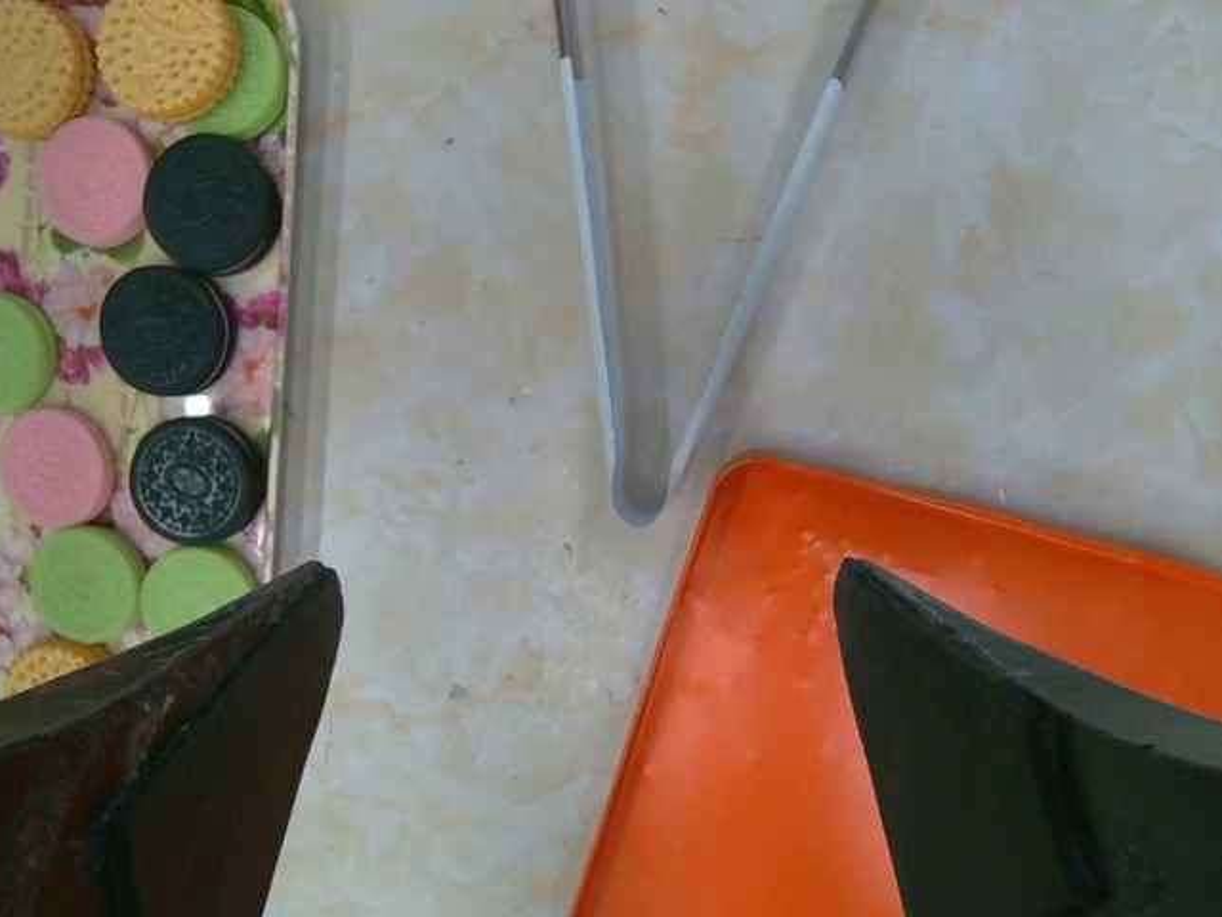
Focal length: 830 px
From what you can see, is the cookie at (165, 329) narrow enough to fit between fingers opened to 80 mm?
a) Yes b) No

a

Move the cookie at (165, 329), not the camera: which way, horizontally, gets it centred in the image?
a) left b) right

b

